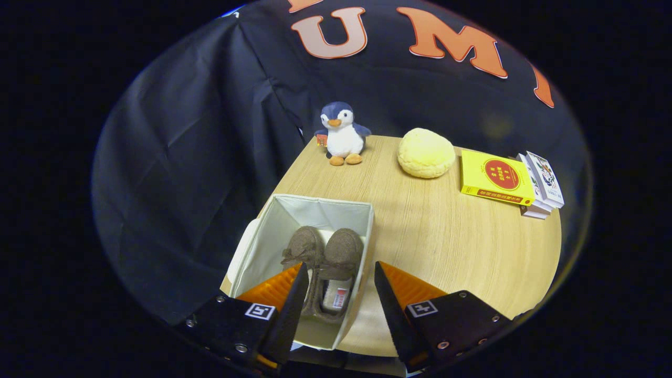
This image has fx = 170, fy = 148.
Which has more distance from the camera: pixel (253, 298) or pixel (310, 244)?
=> pixel (310, 244)
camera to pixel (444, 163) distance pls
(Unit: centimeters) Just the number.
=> 39.3
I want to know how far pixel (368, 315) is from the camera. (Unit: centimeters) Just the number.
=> 28.1
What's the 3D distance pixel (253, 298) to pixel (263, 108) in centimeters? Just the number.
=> 91.7
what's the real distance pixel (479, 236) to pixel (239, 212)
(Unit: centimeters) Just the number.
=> 95.5
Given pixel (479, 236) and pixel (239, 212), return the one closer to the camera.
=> pixel (479, 236)
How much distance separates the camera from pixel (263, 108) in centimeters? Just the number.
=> 70.3
